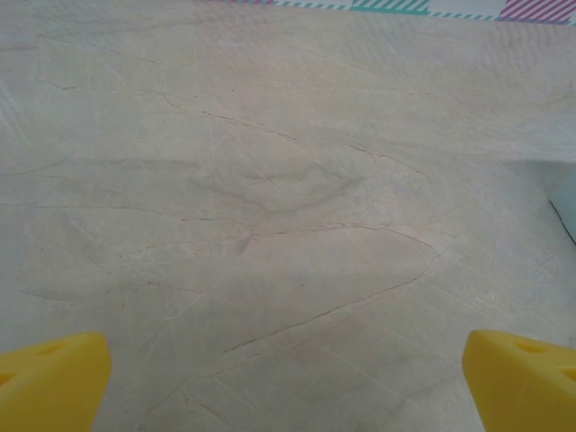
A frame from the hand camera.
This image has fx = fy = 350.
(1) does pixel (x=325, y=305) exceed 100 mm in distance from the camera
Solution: yep
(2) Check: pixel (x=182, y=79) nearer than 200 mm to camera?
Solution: nope
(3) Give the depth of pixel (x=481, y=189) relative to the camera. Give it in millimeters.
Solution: ~217 mm
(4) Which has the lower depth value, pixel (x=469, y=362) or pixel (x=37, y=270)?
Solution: pixel (x=469, y=362)
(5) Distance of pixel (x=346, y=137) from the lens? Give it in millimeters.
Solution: ~236 mm
